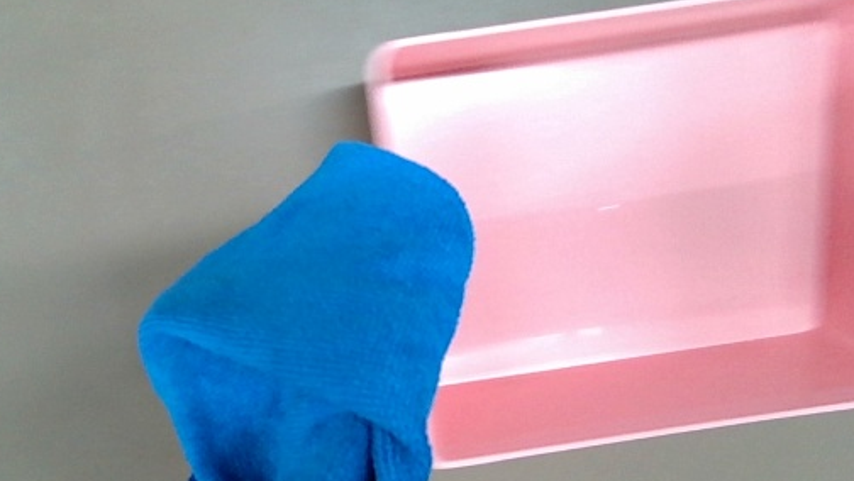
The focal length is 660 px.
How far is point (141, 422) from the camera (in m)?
0.476
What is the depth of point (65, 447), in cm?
47.9
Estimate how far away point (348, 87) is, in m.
0.422
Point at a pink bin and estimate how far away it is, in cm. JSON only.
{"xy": [656, 166], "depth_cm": 43.9}
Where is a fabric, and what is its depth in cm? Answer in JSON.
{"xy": [295, 349], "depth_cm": 12.2}
